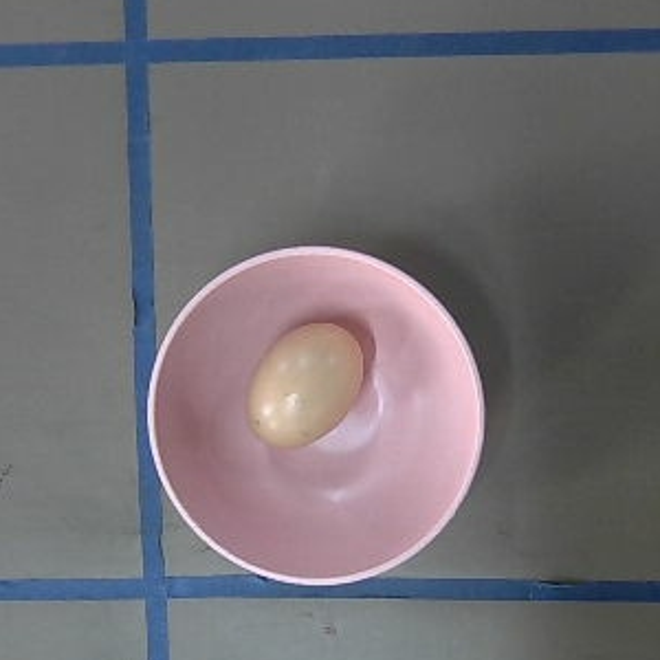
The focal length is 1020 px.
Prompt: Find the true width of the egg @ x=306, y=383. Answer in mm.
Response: Approx. 58mm

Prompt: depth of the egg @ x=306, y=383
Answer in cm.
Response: Approx. 42.4cm

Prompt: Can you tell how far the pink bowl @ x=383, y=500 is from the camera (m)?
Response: Approx. 0.443m

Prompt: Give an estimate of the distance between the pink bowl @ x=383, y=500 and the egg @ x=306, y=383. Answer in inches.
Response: Approx. 2.4in

